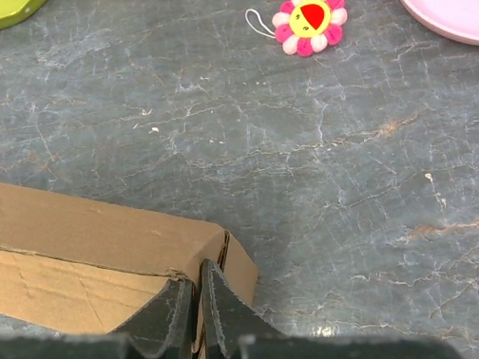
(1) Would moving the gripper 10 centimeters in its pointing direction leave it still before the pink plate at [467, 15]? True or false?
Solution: true
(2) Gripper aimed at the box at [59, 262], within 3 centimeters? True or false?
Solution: false
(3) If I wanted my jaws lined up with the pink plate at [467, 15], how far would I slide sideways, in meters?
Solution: right by 0.248 meters
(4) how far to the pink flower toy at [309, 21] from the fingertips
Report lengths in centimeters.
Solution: around 32.1 centimeters
